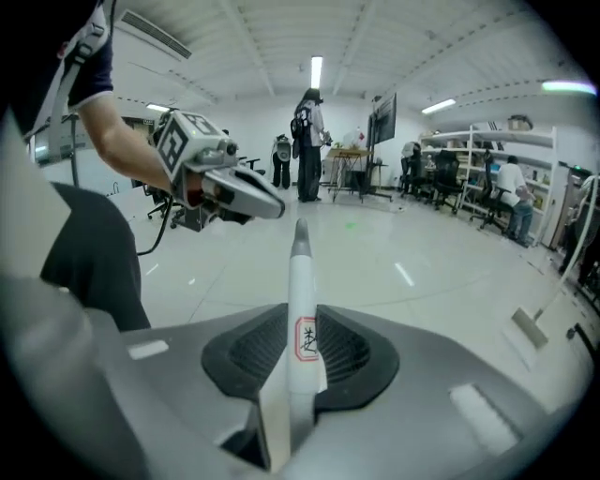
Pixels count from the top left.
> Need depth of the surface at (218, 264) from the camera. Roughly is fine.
0.7 meters.
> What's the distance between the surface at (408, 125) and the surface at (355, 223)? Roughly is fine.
4.5 meters.
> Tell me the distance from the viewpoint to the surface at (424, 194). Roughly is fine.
2.6 meters.
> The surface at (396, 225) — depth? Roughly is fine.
1.2 meters.
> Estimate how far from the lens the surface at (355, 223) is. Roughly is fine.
1.2 meters.
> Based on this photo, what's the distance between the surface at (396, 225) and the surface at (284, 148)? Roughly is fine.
2.5 meters.
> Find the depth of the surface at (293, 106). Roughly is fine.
3.0 meters.
